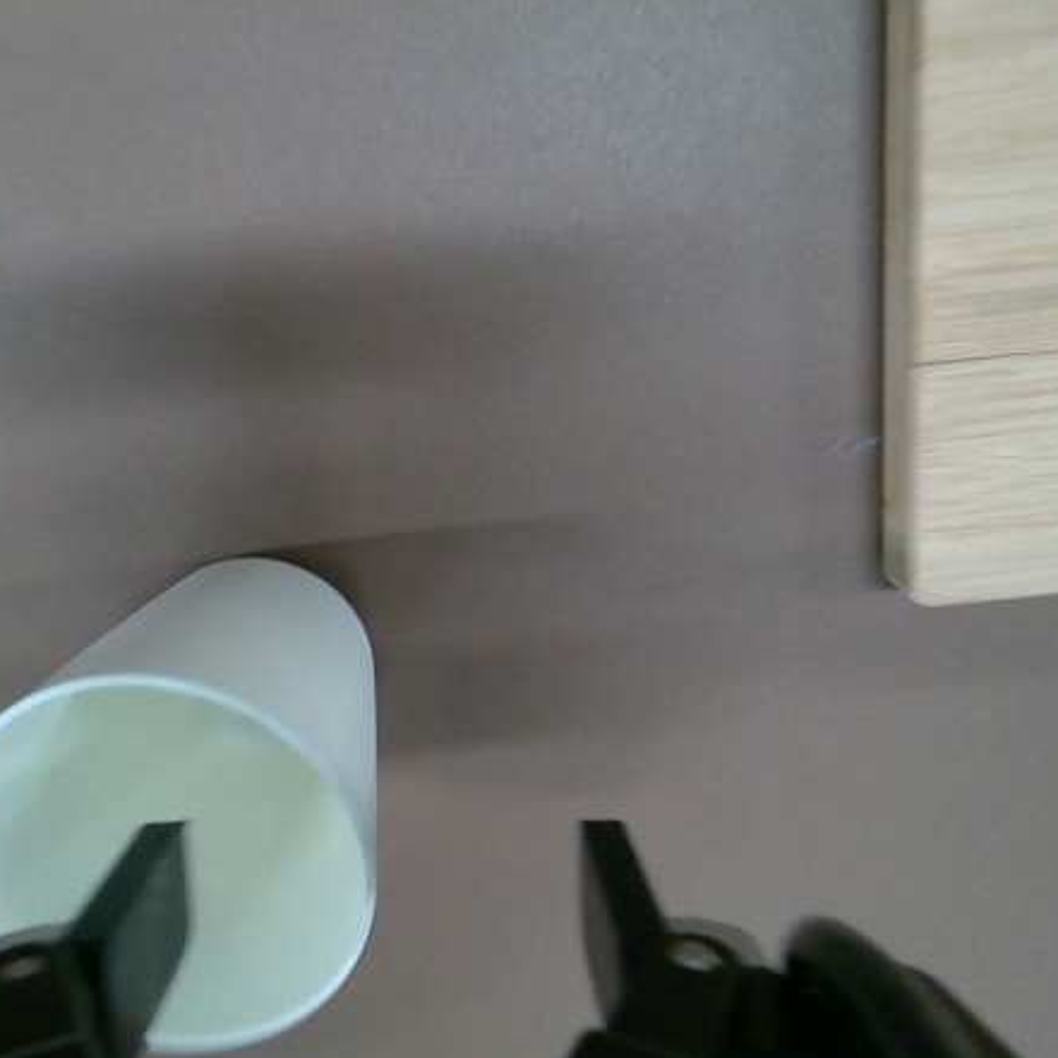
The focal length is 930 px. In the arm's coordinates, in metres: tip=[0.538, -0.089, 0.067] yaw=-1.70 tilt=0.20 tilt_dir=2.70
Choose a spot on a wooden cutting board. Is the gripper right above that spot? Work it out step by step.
Wooden cutting board: pixel (1044, 56)
Spot straight below the gripper: (411, 668)
Gap right in the picture ≈ 0.123 m
Gap up in the picture ≈ 0.136 m
Picture right, in the arm's axes = (cos(yaw), sin(yaw)) = (cos(-1.70), sin(-1.70)) = (-0.129, -0.992)
Picture up, in the arm's axes = (-sin(yaw), cos(yaw)) = (0.992, -0.129)
Move = gap right × picture right + gap up × picture up = 0.123 × (-0.129, -0.992) + 0.136 × (0.992, -0.129) = (0.119, -0.140) m
New position = tip + move = (0.538, -0.089) + (0.119, -0.140) = (0.657, -0.229) m
Length of the move = √(0.119² + (-0.140)²) = 0.184 m
Lined up (within 0.02 m)? 0.184 ≥ 0.02, so no
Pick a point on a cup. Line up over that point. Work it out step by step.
Cup: pixel (46, 778)
Spot straight below the gripper: (411, 668)
Gap right in the picture ≈ -0.068 m
Gap up in the picture ≈ 0.002 m
Picture right, in the arm's axes = (cos(yaw), sin(yaw)) = (cos(-1.70), sin(-1.70)) = (-0.129, -0.992)
Picture up, in the arm's axes = (-sin(yaw), cos(yaw)) = (0.992, -0.129)
Move = gap right × picture right + gap up × picture up = -0.068 × (-0.129, -0.992) + 0.002 × (0.992, -0.129) = (0.011, 0.067) m
New position = tip + move = (0.538, -0.089) + (0.011, 0.067) = (0.549, -0.022) m
Length of the move = √(0.011² + 0.067²) = 0.068 m
Lined up already (within 0.02 m)? 0.068 ≥ 0.02, so no
